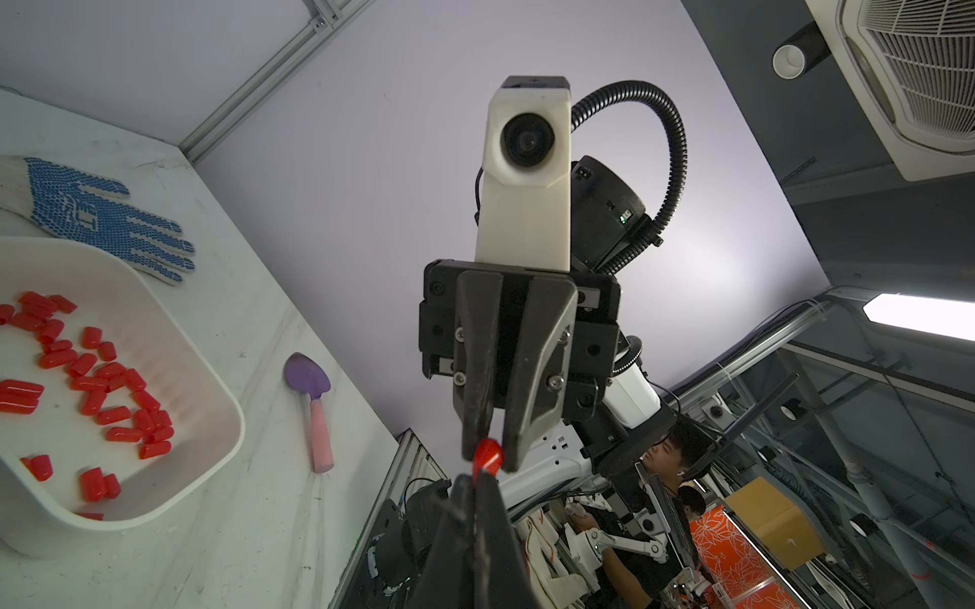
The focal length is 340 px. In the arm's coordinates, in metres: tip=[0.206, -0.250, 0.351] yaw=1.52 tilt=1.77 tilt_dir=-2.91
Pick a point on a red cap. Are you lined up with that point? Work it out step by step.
Red cap: pixel (486, 453)
Where the gripper would land, going straight down: below the image
Error right in the image ≈ -0.005 m
Error up in the image ≈ 0.006 m
Image right, in the arm's axes = (cos(yaw), sin(yaw)) = (cos(1.52), sin(1.52)) = (0.051, 0.999)
Image up, in the arm's axes = (-sin(yaw), cos(yaw)) = (-0.999, 0.051)
Move = error right * image right + error up * image up = -0.005 * (0.051, 0.999) + 0.006 * (-0.999, 0.051) = (-0.006, -0.005) m
Goal = tip + move = (0.206, -0.250) + (-0.006, -0.005) = (0.200, -0.255) m
Length of the move = sqrt((-0.006)^2 + (-0.005)^2) = 0.008 m
Lined up (within 0.02 m)? 0.008 < 0.02, so yes
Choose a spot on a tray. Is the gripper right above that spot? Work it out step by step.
Tray: pixel (237, 421)
Where the gripper would land, going straight down: below the image
Error right in the image ≈ -0.073 m
Error up in the image ≈ 0.258 m
Image right, in the arm's axes = (cos(yaw), sin(yaw)) = (cos(1.52), sin(1.52)) = (0.051, 0.999)
Image up, in the arm's axes = (-sin(yaw), cos(yaw)) = (-0.999, 0.051)
Move = error right * image right + error up * image up = -0.073 * (0.051, 0.999) + 0.258 * (-0.999, 0.051) = (-0.261, -0.060) m
Goal = tip + move = (0.206, -0.250) + (-0.261, -0.060) = (-0.055, -0.310) m
Length of the move = sqrt((-0.261)^2 + (-0.060)^2) = 0.268 m
Lined up (within 0.02 m)? 0.268 >= 0.02, so no
